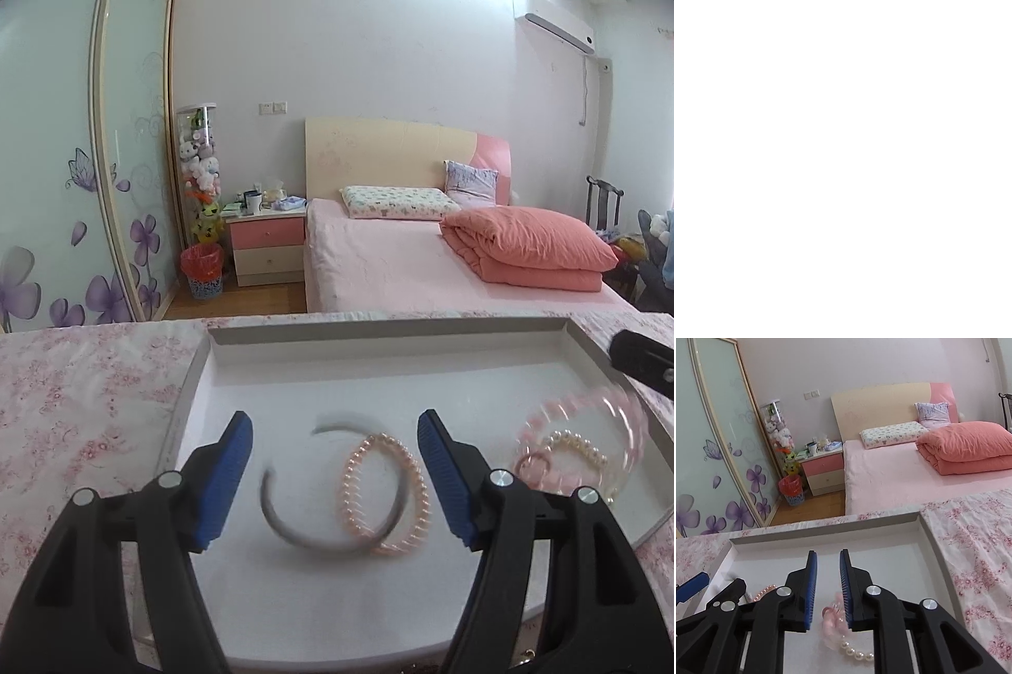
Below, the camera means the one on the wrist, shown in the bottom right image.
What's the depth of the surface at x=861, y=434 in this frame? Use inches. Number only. 69.9
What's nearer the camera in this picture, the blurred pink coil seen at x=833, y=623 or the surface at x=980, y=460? blurred pink coil seen at x=833, y=623
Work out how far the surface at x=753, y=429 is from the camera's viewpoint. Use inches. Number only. 68.0
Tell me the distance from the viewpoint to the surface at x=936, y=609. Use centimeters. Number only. 5.9
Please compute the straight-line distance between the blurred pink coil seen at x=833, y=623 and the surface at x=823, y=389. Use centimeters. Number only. 213.0
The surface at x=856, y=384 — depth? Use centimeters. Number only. 171.4
